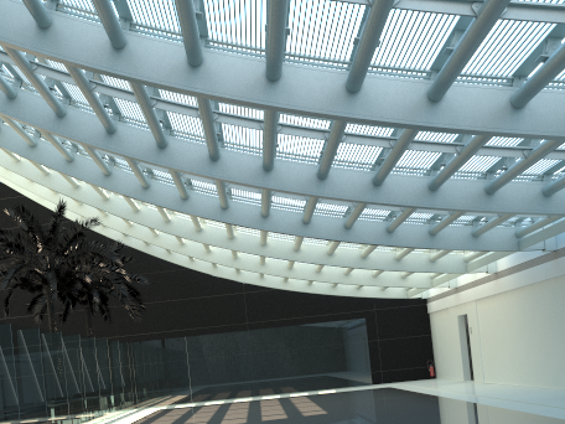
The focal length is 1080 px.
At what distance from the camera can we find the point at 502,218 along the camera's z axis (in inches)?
885

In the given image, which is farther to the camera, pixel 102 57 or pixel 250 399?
pixel 250 399

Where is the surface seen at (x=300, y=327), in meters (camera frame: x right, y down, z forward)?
(0.71, 4.53, 42.38)

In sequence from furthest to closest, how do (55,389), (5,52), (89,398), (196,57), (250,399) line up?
1. (250,399)
2. (89,398)
3. (55,389)
4. (5,52)
5. (196,57)

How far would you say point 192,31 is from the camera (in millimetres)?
11978

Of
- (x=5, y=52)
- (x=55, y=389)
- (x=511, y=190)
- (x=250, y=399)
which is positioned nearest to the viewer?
(x=5, y=52)

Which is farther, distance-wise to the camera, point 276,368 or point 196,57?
point 276,368

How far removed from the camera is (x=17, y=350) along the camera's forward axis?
71.0 feet

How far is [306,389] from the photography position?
42.0 m

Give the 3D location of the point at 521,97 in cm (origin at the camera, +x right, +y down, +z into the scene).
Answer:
(267, -126, 1291)

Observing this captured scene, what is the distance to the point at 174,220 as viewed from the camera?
31.4 meters

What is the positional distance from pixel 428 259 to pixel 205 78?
750 inches

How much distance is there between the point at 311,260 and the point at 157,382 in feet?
43.1

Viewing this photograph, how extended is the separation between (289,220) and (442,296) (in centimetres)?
1621

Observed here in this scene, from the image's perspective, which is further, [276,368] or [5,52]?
[276,368]

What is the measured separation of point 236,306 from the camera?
4376cm

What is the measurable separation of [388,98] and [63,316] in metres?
31.1

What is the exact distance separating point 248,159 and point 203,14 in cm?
689

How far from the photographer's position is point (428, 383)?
38.7 meters

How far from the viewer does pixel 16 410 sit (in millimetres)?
20817

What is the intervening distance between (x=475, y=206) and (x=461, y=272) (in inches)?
485

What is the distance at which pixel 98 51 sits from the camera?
1331 centimetres

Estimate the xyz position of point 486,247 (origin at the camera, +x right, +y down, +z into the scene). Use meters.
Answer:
(4.59, 0.85, 25.35)
